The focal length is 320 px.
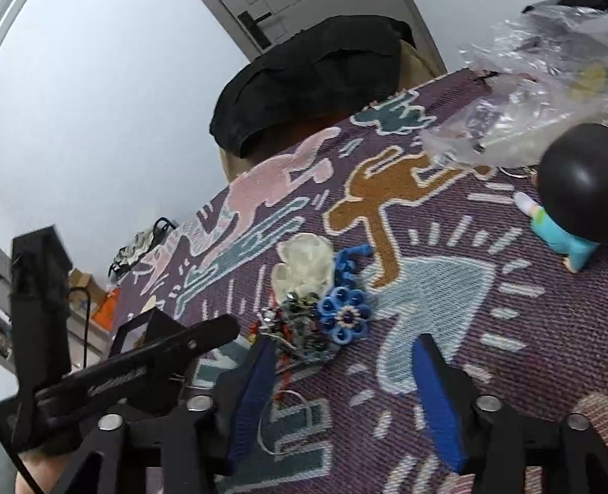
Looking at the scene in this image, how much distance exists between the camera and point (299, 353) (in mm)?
228

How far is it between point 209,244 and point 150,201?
5.464 feet

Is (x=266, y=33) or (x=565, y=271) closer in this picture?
(x=565, y=271)

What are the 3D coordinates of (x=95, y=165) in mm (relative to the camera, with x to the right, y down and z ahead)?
(-1349, -527, 1679)

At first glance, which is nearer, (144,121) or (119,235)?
(144,121)

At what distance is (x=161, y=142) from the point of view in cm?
165.8

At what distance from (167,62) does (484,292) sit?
1.785 meters

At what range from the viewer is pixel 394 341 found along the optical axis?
0.652 ft

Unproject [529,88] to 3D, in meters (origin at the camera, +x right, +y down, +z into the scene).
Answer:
(0.158, -0.119, 0.167)

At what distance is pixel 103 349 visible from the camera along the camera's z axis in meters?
2.486

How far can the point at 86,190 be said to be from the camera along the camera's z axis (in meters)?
1.775

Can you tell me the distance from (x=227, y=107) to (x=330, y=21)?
0.308 metres

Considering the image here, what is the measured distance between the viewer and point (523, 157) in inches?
6.93

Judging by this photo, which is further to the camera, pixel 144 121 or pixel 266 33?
pixel 144 121

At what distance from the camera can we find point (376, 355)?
7.87 inches

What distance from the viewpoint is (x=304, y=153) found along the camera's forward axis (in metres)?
0.458

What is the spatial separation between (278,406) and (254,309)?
0.113 metres

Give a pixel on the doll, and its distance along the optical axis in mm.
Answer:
[580, 196], 106 mm
